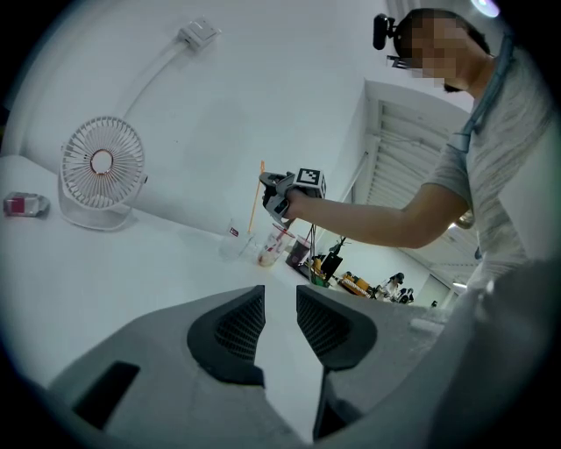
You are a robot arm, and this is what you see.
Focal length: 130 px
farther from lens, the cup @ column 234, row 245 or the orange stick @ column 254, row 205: orange stick
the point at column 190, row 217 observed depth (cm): 44.3
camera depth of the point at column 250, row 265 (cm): 39.5
